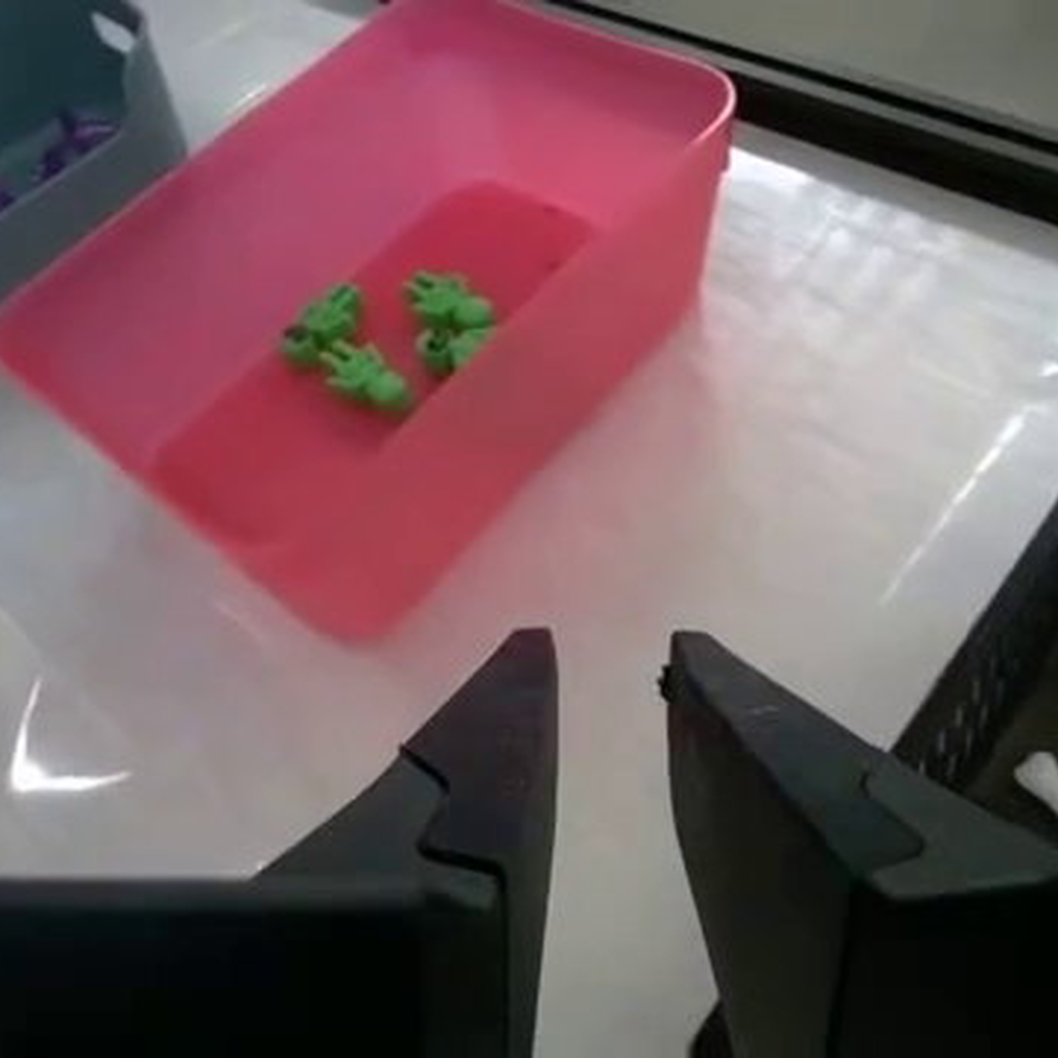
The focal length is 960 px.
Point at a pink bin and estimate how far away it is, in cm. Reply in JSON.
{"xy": [495, 145], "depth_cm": 33.8}
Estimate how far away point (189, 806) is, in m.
0.24
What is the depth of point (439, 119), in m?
0.33
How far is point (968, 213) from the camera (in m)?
0.31
